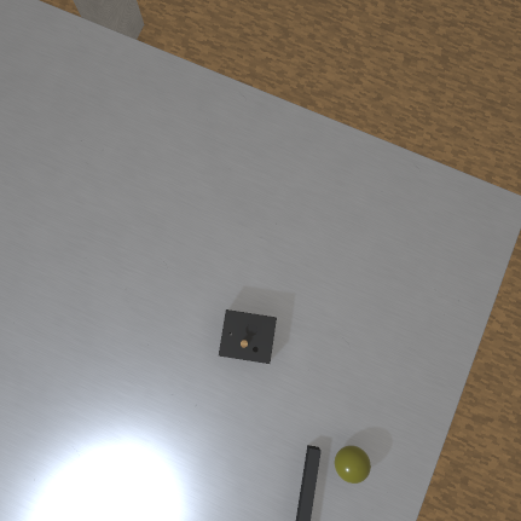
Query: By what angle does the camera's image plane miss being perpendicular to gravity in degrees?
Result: 12 degrees.
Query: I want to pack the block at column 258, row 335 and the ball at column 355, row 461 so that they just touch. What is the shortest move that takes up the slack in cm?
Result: 17.8 cm.
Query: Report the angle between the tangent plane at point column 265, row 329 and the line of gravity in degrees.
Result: 90 degrees.
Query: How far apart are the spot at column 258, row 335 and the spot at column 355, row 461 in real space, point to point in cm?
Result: 24.5 cm.
